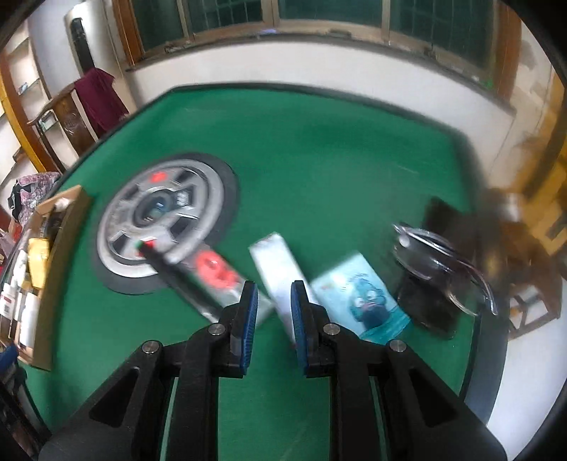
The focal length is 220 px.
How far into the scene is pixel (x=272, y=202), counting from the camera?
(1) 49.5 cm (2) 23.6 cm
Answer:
(2)
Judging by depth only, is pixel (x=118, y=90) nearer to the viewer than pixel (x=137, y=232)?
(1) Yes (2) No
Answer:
(2)
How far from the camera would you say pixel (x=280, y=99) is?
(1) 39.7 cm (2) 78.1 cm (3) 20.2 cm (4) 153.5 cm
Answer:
(1)
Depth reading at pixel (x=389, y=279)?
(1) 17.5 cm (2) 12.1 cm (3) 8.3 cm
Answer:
(1)
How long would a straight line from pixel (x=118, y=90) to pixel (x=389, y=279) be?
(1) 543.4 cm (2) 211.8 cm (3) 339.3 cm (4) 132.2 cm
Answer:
(2)
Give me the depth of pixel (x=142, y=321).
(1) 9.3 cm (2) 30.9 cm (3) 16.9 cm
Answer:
(3)
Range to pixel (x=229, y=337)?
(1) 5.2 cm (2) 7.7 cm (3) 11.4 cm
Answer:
(2)
